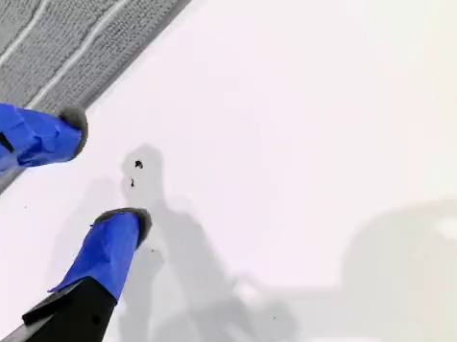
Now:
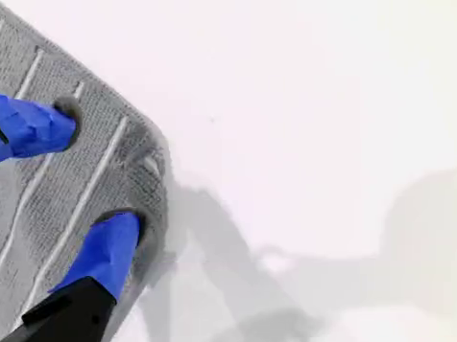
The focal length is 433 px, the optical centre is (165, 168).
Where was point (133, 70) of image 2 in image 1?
out of view
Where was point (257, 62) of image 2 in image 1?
out of view
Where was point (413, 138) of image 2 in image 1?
out of view
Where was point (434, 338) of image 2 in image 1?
out of view
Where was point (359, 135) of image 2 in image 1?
out of view
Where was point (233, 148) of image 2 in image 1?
out of view
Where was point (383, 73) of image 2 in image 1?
out of view
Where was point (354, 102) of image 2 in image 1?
out of view
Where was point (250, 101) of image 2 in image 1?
out of view
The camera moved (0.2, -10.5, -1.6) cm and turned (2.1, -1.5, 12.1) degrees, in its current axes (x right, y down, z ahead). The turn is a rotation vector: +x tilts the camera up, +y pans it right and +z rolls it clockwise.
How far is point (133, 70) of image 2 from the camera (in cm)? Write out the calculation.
Match in image 1: out of view, so can't triangulate
Estimated depth ≈ 18.8 cm
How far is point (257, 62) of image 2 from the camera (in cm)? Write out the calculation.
Match in image 1: out of view, so can't triangulate
Estimated depth ≈ 16.6 cm
